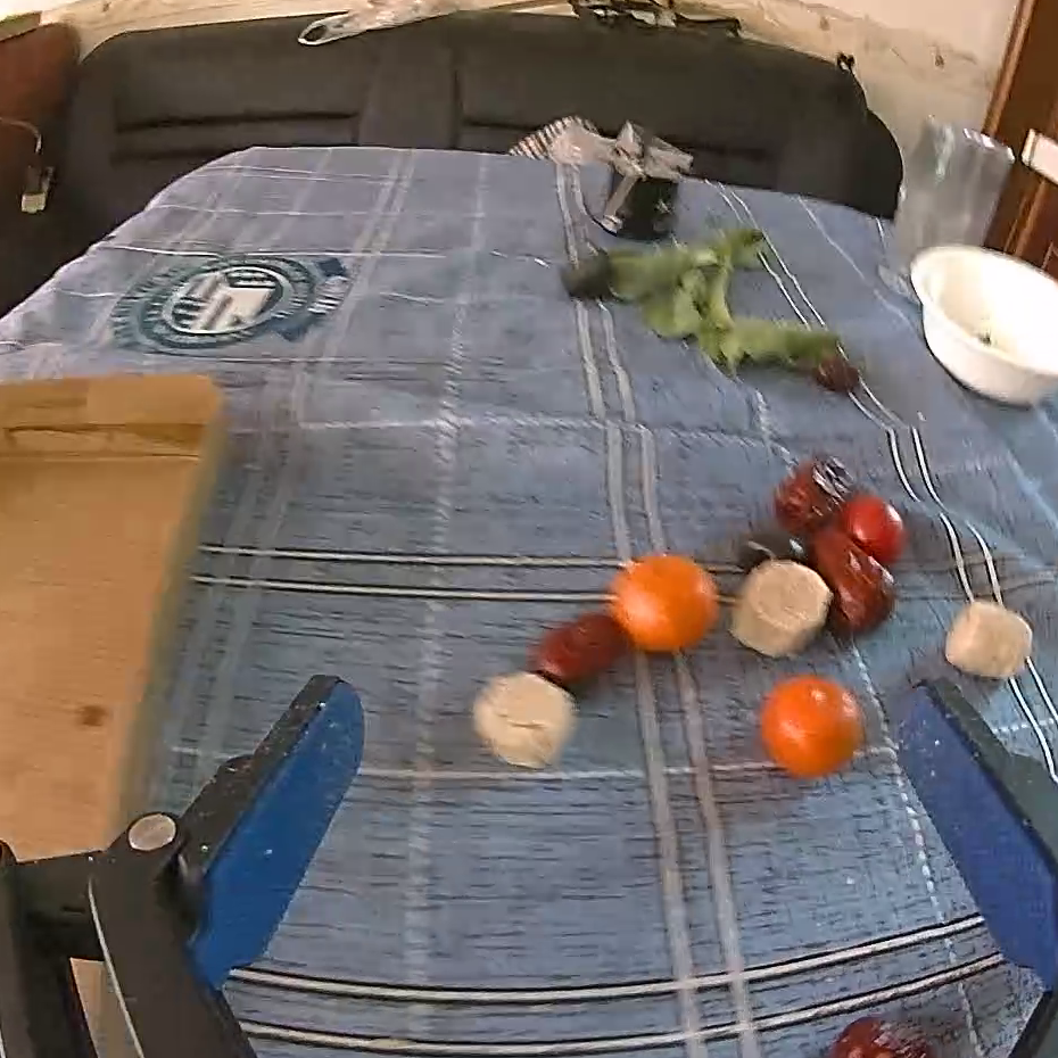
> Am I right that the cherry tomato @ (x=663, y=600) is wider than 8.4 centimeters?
Nope
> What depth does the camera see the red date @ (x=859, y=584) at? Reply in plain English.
I'd estimate 24.8 centimeters.
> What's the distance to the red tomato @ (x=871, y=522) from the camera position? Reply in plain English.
28.0 centimeters.
